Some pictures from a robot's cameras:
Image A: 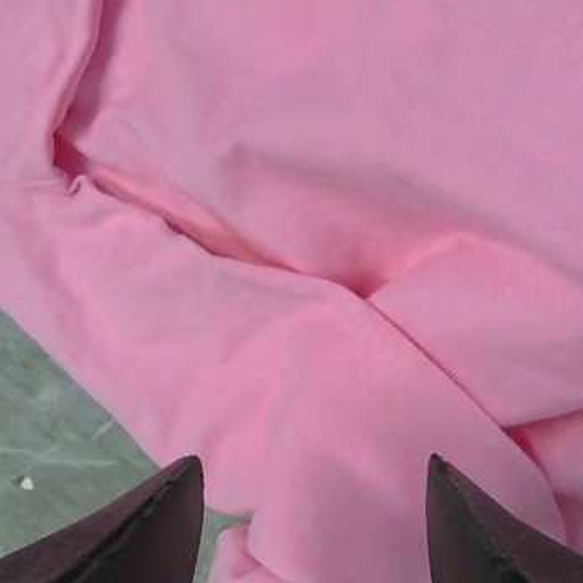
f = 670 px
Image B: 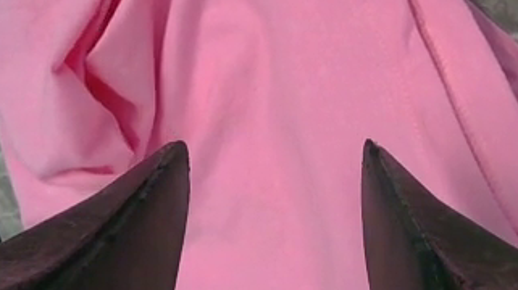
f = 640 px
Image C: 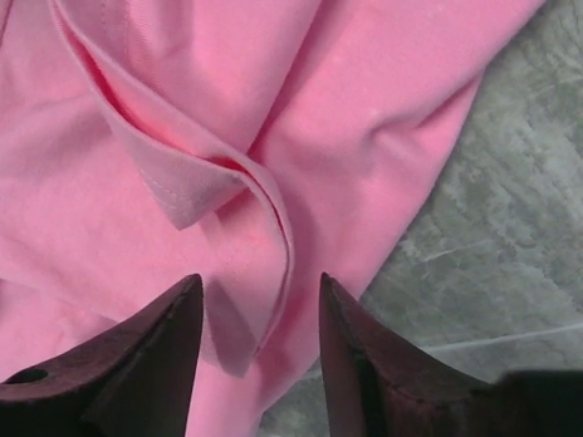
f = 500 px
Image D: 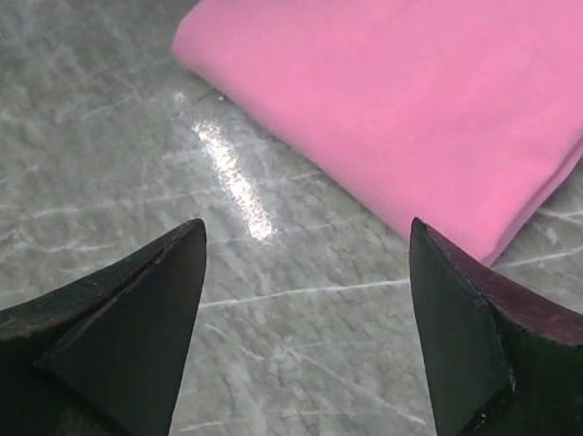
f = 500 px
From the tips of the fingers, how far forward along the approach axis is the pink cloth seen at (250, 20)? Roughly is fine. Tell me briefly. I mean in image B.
About 105 millimetres.
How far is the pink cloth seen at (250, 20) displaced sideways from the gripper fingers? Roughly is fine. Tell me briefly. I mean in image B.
Estimate: 14 millimetres left.
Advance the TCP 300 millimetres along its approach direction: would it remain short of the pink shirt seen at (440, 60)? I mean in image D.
No.
